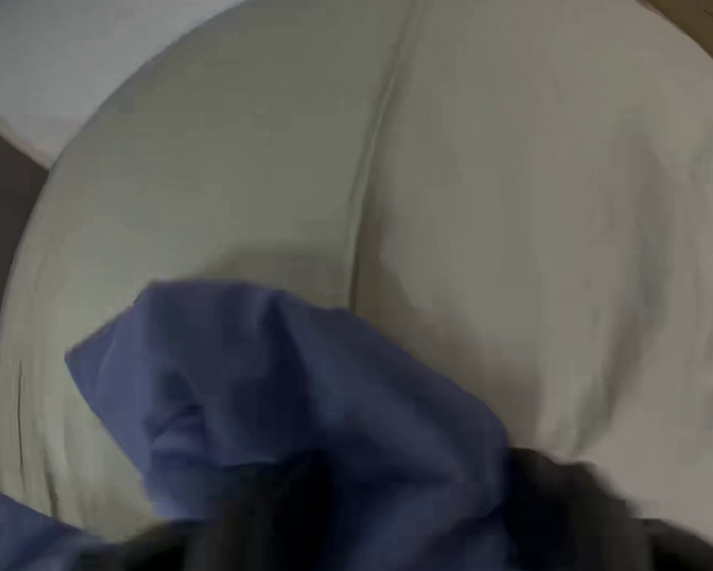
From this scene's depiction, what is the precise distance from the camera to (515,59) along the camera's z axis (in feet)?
0.387

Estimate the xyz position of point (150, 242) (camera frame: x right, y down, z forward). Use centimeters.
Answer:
(-11.4, -2.6, 14.9)

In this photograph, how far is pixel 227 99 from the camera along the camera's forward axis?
17.1 cm

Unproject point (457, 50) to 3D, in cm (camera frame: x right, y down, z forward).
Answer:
(4.5, -12.5, 12.8)

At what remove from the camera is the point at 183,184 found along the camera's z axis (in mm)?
154

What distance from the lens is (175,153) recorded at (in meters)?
0.168

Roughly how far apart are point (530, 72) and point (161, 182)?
0.207m

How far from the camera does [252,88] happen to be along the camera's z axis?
16.6 centimetres

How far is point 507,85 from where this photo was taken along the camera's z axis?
11.5 cm

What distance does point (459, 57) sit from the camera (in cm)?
12.7

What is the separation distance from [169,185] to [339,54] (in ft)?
0.395

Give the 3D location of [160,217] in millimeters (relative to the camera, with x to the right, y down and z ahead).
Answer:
(-109, -40, 152)

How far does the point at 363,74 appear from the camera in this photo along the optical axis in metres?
0.142

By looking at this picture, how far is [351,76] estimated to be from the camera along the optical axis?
0.144 metres
